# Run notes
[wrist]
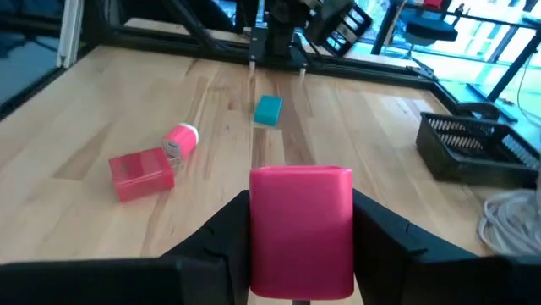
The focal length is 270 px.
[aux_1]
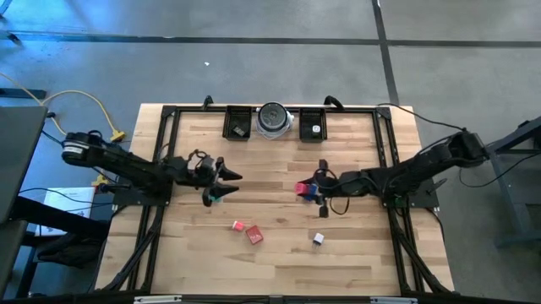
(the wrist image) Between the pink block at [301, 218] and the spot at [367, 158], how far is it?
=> 34.7 cm.
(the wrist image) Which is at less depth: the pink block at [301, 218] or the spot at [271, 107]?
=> The pink block at [301, 218].
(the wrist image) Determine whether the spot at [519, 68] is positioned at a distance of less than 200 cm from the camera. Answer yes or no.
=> No.
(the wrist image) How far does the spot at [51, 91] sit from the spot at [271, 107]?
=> 32.8 cm.
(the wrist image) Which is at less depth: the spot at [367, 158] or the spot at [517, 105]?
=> The spot at [367, 158].
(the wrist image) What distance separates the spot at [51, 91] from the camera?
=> 40.0 cm.
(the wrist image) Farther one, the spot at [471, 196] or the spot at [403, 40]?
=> The spot at [403, 40].
